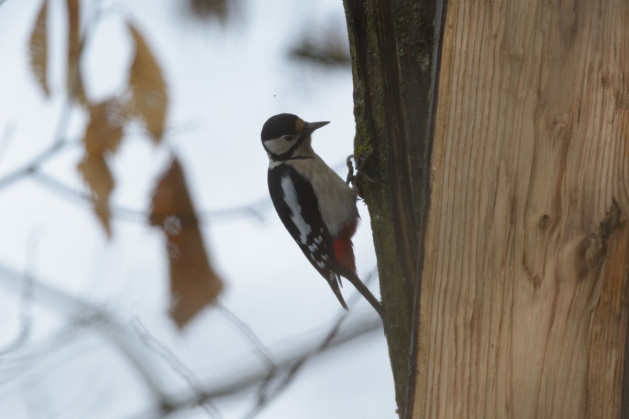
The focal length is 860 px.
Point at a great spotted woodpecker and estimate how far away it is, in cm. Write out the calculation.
Location: (314, 202)
Edges: (274, 116), (383, 319)
Apparent span = √((383 - 274)² + (319 - 116)²) = 230 px
Actual span ≈ 23.4 cm
Depth = focal length × actual span / apparent span = 860 × 23.4 / 230 = 87.5 cm
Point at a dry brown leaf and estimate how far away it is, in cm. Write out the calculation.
Location: (183, 247)
Edges: (173, 160), (195, 314)
Apparent span = √((195 - 173)² + (314 - 160)²) = 156 px
Actual span ≈ 12.2 cm
Depth = focal length × actual span / apparent span = 860 × 12.2 / 156 = 67.3 cm
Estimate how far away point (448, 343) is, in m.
0.556
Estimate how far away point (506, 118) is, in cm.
56.1
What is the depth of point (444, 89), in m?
0.563
